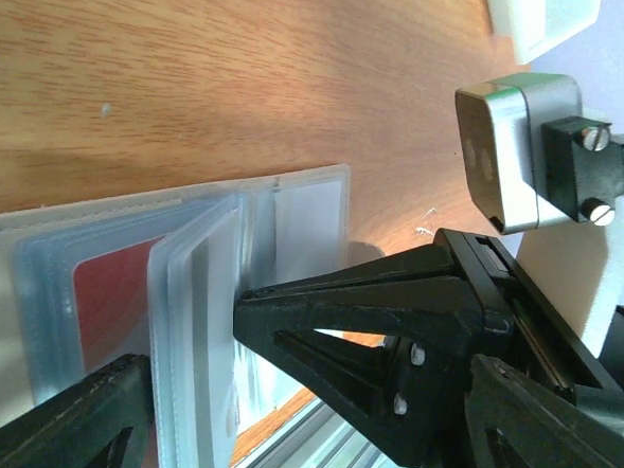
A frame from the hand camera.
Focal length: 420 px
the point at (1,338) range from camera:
8.9 centimetres
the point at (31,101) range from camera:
8.8 centimetres
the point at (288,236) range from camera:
17.1 centimetres
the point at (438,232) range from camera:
17.3 centimetres
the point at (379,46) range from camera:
21.0 centimetres
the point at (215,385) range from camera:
12.8 centimetres
